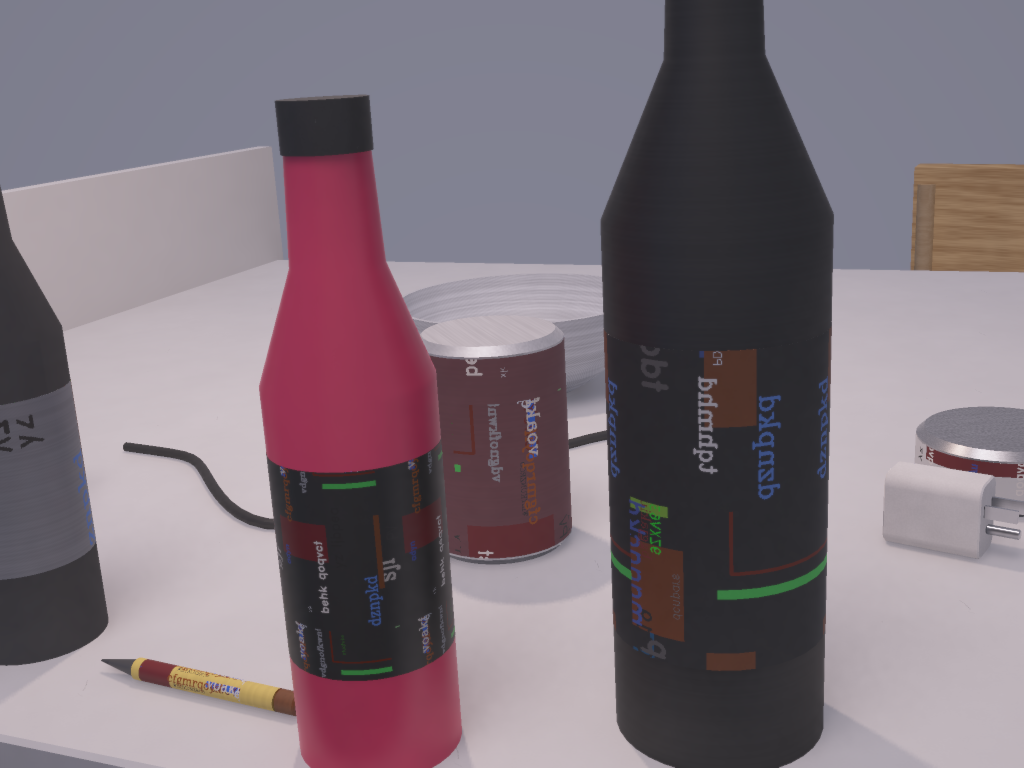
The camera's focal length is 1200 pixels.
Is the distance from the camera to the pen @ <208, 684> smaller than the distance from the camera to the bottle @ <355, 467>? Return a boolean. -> false
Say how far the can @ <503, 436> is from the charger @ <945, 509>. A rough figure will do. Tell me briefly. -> Roughly 21 centimetres.
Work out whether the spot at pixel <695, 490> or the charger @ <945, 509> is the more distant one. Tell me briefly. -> The charger @ <945, 509>.
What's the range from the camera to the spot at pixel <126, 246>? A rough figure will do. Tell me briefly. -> Maybe 124 centimetres.
